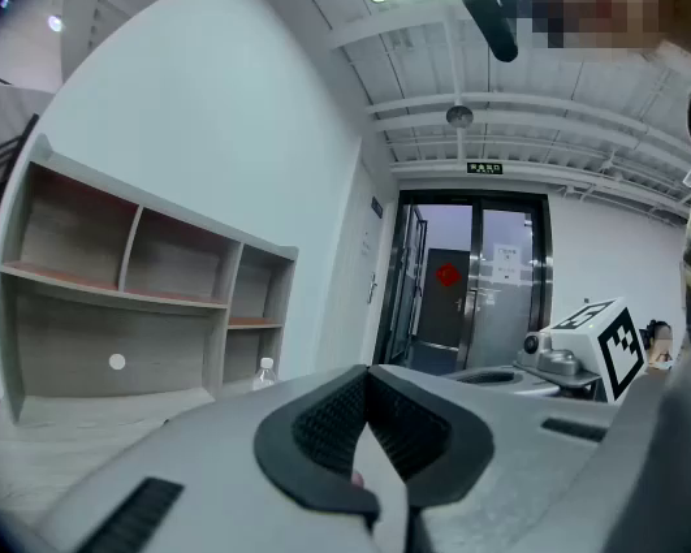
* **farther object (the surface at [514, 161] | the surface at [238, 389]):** surface at [514, 161]
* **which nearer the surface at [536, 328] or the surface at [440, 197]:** surface at [536, 328]
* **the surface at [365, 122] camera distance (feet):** 4.7
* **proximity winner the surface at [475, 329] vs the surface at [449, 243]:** surface at [475, 329]
